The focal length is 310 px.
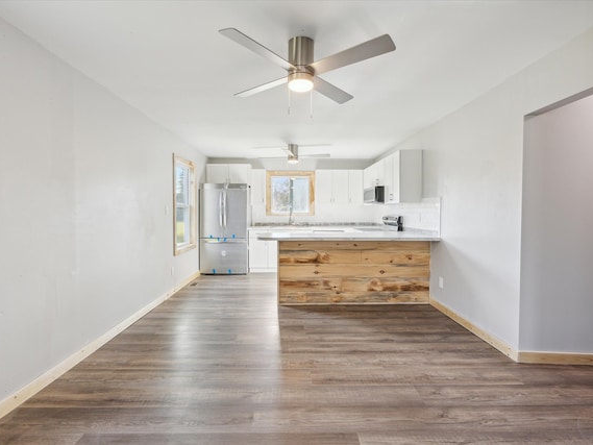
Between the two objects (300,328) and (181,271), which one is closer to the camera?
(300,328)

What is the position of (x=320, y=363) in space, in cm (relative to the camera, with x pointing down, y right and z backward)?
(109, 18, -237)

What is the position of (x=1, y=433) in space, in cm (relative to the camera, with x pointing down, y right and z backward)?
(112, -156, -164)

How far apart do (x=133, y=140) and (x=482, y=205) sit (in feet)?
11.6

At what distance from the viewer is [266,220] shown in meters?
6.47

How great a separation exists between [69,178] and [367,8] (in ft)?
7.60

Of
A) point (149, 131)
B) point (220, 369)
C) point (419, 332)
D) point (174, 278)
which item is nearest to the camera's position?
point (220, 369)

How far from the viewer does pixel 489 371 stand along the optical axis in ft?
7.46

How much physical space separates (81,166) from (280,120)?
82.7 inches

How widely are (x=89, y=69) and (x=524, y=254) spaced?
11.9 feet

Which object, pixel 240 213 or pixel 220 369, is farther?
pixel 240 213

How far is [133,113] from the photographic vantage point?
3226 mm

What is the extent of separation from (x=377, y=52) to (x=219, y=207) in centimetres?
441

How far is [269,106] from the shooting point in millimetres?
3198

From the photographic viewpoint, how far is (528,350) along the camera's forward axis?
241 centimetres

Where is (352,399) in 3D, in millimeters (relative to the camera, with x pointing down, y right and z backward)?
(1108, 352, -1925)

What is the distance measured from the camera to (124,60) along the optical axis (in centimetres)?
222

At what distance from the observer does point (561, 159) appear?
7.64ft

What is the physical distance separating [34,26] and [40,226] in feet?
3.96

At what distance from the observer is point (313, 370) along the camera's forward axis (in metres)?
2.27

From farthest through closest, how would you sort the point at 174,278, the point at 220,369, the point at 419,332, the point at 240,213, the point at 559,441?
the point at 240,213 > the point at 174,278 > the point at 419,332 > the point at 220,369 > the point at 559,441

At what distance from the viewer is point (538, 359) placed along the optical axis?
94.3 inches

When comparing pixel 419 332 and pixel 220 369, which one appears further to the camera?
pixel 419 332
